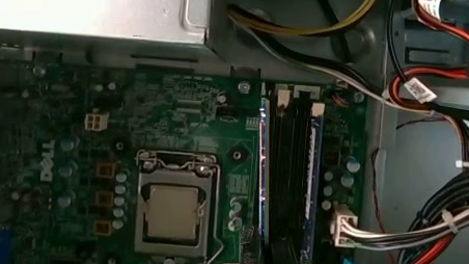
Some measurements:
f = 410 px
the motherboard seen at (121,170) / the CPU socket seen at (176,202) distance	40 mm
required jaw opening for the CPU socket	48 mm
